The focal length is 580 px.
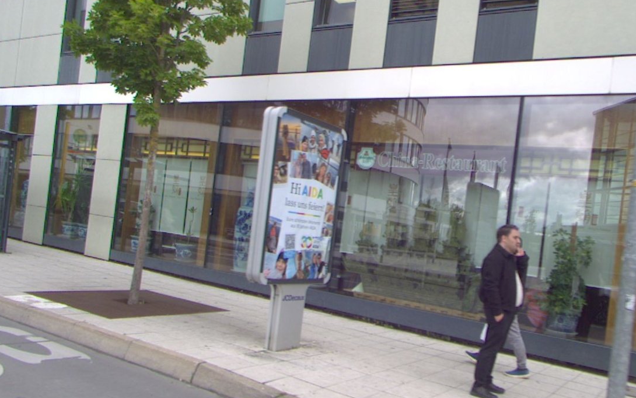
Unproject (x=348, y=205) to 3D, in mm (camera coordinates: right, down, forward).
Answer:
(546, 113, 10286)

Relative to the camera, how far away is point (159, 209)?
13.3 meters

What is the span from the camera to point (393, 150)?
30.9 ft

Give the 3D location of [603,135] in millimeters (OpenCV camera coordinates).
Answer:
(3832, -834, 7452)

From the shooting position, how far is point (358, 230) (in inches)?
395

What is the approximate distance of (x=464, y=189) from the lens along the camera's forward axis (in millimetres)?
8902

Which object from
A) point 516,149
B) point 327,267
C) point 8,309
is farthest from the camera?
point 516,149

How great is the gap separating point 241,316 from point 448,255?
10.5 ft

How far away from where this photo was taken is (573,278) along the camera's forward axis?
7.57 m

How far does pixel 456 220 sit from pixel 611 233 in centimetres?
232

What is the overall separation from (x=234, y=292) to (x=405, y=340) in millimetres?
4075

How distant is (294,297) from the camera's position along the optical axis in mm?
6572

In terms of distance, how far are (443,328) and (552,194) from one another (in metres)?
2.47

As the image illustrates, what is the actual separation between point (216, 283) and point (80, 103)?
620 centimetres

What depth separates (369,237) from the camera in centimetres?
987

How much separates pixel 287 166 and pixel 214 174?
5853 millimetres

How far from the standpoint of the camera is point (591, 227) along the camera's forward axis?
25.2ft

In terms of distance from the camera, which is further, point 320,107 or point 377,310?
point 320,107

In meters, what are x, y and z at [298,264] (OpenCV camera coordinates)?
(-0.21, 0.71, 6.52)

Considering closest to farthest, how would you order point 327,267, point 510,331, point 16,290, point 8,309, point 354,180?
1. point 510,331
2. point 327,267
3. point 8,309
4. point 16,290
5. point 354,180

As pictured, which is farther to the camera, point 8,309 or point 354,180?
point 354,180

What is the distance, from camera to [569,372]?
7.02 metres

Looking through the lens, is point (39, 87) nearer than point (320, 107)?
No
